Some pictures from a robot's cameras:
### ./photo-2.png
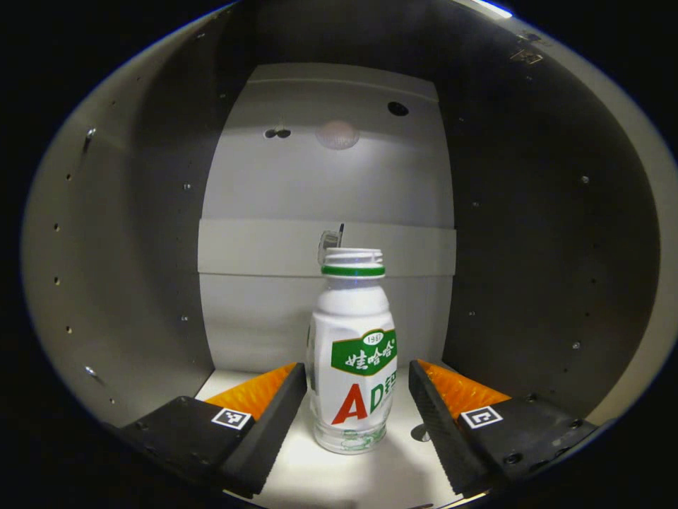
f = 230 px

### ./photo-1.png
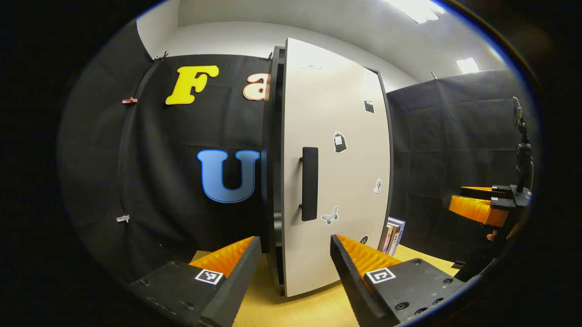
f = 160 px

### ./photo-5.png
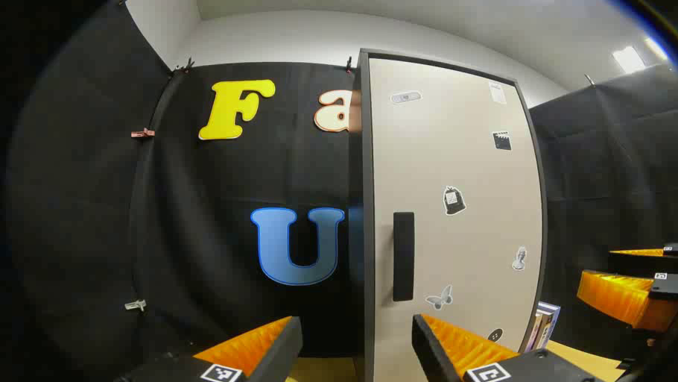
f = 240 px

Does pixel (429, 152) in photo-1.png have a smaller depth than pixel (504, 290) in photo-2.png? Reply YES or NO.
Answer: NO
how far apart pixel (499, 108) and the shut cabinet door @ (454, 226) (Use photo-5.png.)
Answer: 297 mm
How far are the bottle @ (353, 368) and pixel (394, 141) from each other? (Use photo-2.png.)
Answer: 322 mm
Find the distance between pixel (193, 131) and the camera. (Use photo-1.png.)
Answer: 693 mm
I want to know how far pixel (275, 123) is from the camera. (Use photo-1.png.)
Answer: 354 mm
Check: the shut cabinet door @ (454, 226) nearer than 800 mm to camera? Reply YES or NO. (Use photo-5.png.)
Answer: YES
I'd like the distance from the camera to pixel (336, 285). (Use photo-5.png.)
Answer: 764 mm
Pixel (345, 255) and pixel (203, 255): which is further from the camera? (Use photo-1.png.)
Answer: Pixel (203, 255)
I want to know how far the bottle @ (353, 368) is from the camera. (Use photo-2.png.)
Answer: 117 mm
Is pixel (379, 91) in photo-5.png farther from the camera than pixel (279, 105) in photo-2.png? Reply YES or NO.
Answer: YES
